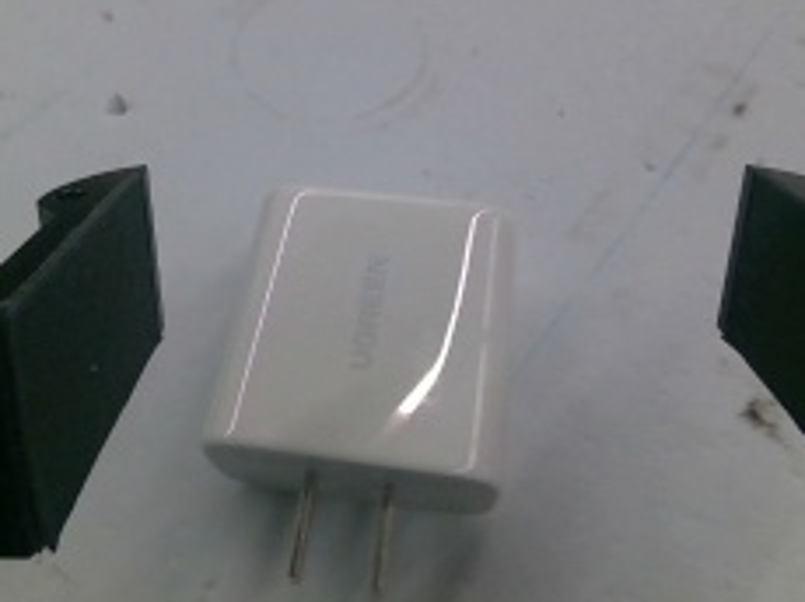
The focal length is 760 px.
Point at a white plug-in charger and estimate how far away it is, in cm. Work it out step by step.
Position in the image: (362, 376)
Endpoints: (221, 377), (500, 403)
Apparent size = √((500 − 221)² + (403 − 377)²) = 280 px
True size ≈ 4.4 cm
Distance from the camera = focal length × true size / apparent size = 760 × 4.4 / 280 = 11.9 cm
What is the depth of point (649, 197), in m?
0.169
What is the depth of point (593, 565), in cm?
12.9
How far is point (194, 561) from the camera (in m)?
0.130
